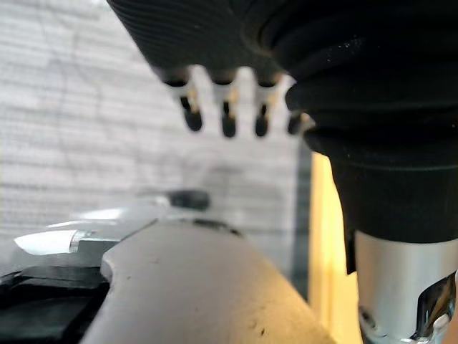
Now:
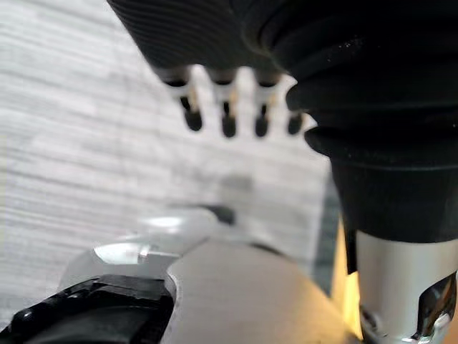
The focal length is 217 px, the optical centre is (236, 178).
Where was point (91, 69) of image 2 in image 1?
[27, 58]
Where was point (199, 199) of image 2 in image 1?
[167, 186]
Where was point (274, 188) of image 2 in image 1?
[244, 166]
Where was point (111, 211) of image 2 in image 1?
[71, 210]
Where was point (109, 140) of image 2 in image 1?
[58, 134]
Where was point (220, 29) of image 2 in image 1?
on the gripper
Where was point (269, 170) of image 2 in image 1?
[237, 149]
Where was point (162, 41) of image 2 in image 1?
on the gripper
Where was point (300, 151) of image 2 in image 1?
hidden
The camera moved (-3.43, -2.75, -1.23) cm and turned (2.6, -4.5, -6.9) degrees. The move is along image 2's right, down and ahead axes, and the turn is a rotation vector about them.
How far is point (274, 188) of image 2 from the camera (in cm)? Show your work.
Match in image 1: (244, 166)
Lens distortion: small
Without the rotation = (244, 166) rotated by (-2.6, 4.5, 6.9) degrees = (262, 178)
Shift in x = 262 - 274 = -12 px
Pixels from centre = 262 - 236 = 26 px
Depth = (focal length * move right - pixels from centre * move ahead) / shift = (217 * (-3.43) - 26 * (-1.23)) / (-12) = (-744.31 - (-31.98)) / (-12) = -712.33 / (-12) = 59.4 cm
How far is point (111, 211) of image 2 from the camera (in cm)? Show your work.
Match in image 1: (71, 210)
Lens distortion: small
Without the rotation = (71, 210) rotated by (-2.6, 4.5, 6.9) degrees = (93, 200)
Shift in x = 93 - 111 = -18 px
Pixels from centre = 93 - 236 = -143 px
Depth = (focal length * move right - pixels from centre * move ahead) / shift = (217 * (-3.43) - (-143) * (-1.23)) / (-18) = (-744.31 - 175.89) / (-18) = -920.2 / (-18) = 51.1 cm
